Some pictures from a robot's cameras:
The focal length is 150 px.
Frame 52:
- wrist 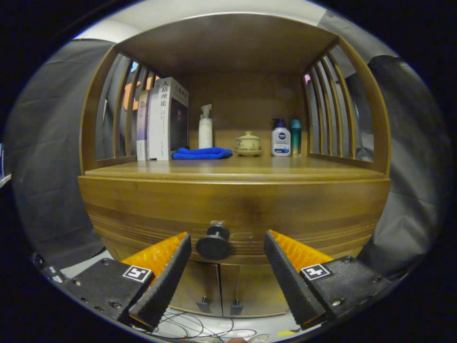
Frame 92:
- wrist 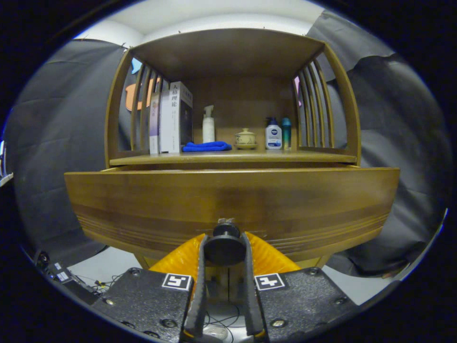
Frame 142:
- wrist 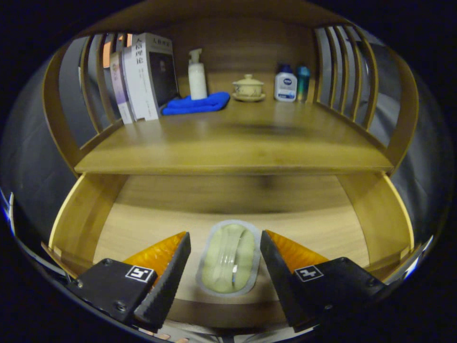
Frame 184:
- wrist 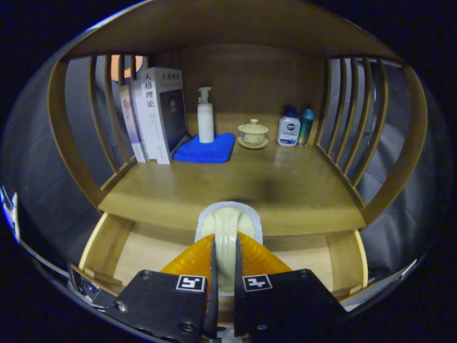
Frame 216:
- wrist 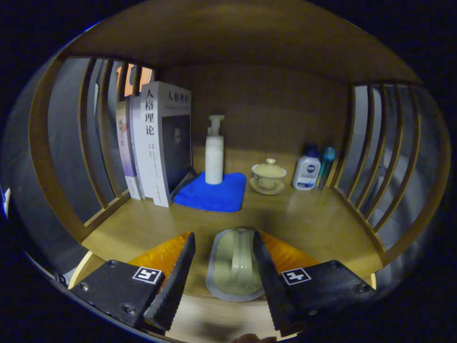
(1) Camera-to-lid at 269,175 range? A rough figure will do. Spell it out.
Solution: Thirteen inches
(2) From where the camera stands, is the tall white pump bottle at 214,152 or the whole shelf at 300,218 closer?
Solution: The whole shelf
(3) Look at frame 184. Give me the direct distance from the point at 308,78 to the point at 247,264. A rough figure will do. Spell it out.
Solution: Twenty inches
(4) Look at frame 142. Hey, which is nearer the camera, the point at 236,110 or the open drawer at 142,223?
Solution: The open drawer at 142,223
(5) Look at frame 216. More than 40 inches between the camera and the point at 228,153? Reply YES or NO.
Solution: NO
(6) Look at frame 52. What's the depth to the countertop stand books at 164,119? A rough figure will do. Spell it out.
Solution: Fourteen inches
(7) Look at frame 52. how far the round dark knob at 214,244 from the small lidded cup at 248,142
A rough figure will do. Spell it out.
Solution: Fourteen inches
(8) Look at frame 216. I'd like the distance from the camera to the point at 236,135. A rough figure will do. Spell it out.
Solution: Fifteen inches
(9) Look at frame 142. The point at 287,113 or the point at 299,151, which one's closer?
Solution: The point at 299,151
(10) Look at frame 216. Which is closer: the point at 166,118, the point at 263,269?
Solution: The point at 263,269
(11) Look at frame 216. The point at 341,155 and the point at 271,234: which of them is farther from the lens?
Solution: The point at 341,155
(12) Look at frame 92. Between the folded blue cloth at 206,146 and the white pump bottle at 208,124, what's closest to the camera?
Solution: The folded blue cloth
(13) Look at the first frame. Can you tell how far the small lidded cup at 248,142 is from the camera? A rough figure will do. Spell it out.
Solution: Seventeen inches
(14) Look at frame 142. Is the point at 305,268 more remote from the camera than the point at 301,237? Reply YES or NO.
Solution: NO
